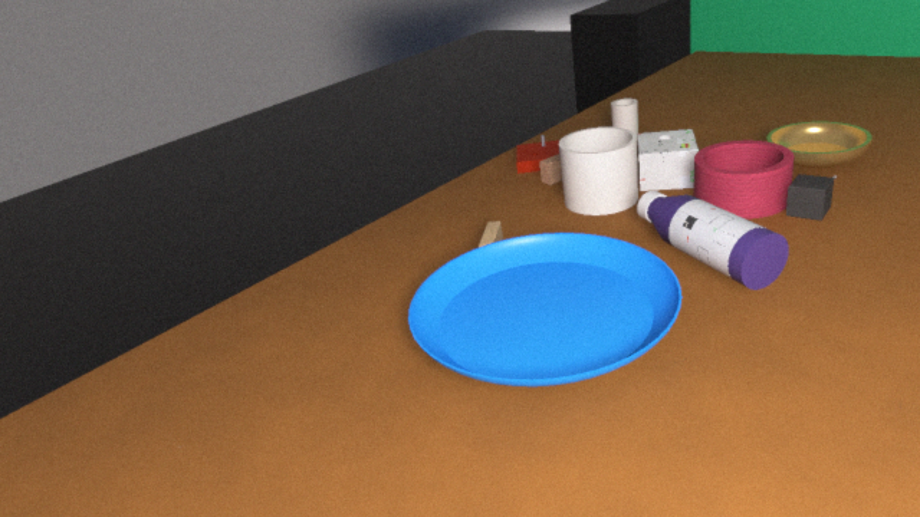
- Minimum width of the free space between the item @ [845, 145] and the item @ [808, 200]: 7 centimeters
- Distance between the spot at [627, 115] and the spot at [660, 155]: 16 centimeters
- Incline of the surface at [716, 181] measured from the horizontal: 90 deg
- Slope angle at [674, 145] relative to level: 1 deg
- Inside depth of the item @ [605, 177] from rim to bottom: 6 centimeters
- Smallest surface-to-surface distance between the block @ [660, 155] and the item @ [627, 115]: 9 centimeters
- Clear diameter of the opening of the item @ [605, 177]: 7 centimeters
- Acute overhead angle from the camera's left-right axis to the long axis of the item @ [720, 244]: 66 deg
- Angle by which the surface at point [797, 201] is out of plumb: 0 deg
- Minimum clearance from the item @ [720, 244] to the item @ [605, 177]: 5 centimeters
